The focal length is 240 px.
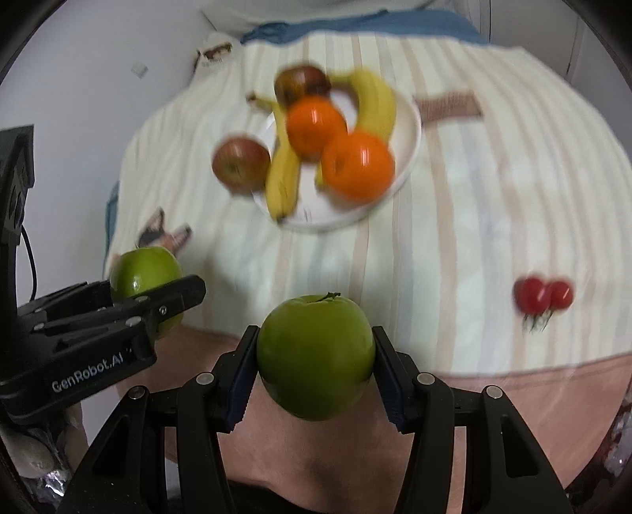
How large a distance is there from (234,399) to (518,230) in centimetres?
21.1

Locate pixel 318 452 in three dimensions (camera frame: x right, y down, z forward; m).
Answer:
(0.005, 0.163, 0.169)

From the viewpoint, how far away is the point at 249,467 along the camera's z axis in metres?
0.18

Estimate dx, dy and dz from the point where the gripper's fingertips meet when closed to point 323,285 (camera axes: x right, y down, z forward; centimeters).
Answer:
(0.8, -2.1, 7.7)

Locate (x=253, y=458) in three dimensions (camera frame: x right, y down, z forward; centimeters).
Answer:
(-6.0, 19.4, 18.5)

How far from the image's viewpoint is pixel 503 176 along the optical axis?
149 mm

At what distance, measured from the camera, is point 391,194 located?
19.7cm

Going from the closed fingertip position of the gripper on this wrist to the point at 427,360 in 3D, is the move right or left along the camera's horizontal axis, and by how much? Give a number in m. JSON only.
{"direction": "right", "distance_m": 0.080}

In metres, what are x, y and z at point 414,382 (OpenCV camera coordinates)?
(0.035, 0.039, 0.072)

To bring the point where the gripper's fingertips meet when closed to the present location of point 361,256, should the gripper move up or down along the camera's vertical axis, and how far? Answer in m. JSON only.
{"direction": "up", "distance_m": 0.045}

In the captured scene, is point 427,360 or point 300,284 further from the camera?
point 300,284

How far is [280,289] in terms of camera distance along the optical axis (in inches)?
8.63

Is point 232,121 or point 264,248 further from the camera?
point 232,121

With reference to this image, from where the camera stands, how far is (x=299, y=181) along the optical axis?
9.71 inches

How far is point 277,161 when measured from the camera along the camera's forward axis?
9.51 inches

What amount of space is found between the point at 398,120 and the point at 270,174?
14.5 centimetres

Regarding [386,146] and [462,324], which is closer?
[462,324]

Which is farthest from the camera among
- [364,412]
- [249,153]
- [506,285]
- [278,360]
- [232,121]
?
[232,121]

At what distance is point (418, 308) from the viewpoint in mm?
165

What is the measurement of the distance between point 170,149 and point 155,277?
0.32m

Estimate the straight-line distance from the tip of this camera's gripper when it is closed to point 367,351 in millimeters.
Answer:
44

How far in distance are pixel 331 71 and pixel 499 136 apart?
0.807ft

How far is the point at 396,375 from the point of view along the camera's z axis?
3.02 inches

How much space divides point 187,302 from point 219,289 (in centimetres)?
11.5

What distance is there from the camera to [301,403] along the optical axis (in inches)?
3.32

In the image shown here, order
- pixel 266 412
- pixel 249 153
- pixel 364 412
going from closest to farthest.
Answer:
pixel 364 412
pixel 266 412
pixel 249 153

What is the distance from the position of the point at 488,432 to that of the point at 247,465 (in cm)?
24.3
